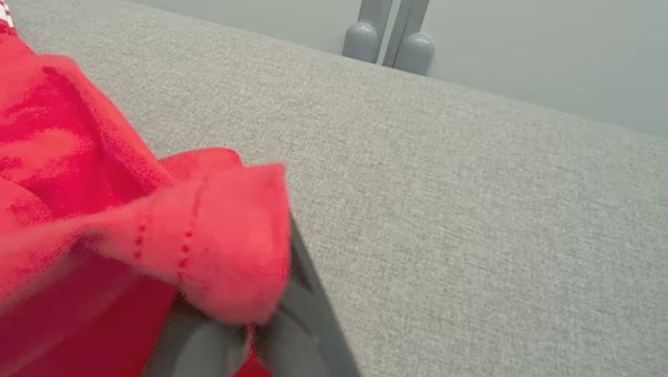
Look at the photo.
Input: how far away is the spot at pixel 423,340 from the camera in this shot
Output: 9.3 inches
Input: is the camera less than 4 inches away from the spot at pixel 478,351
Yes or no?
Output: No
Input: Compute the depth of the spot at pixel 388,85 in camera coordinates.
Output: 15.4 inches
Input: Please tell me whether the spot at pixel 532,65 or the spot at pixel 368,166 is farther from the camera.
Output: The spot at pixel 532,65
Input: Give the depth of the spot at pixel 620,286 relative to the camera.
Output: 11.1 inches
